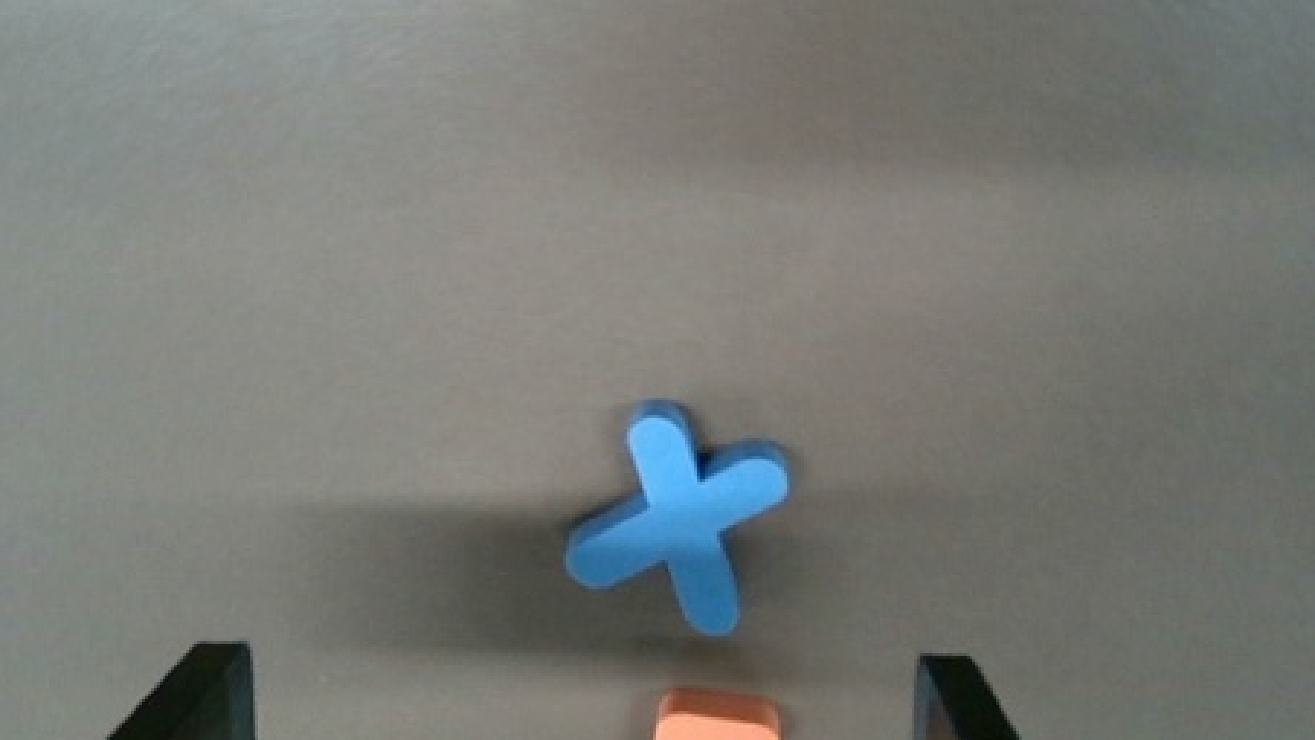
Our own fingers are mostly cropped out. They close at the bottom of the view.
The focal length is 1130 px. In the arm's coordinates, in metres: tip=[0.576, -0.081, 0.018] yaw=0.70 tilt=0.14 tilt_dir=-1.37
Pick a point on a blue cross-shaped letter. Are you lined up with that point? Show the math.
Blue cross-shaped letter: pixel (677, 523)
Where the gripper would land: (605, 621)
Offset right in the image ≈ 0.013 m
Offset up in the image ≈ 0.022 m
Image right, in the arm's axes = (cos(yaw), sin(yaw)) = (cos(0.70), sin(0.70)) = (0.765, 0.644)
Image up, in the arm's axes = (-sin(yaw), cos(yaw)) = (-0.644, 0.765)
Move = offset right × image right + offset up × image up = 0.013 × (0.765, 0.644) + 0.022 × (-0.644, 0.765) = (-0.004, 0.025) m
Target = tip + move = (0.576, -0.081) + (-0.004, 0.025) = (0.572, -0.056) m
Distance to move = √((-0.004)² + 0.025²) = 0.025 m
Lined up (within 0.02 m)? 0.025 ≥ 0.02, so no
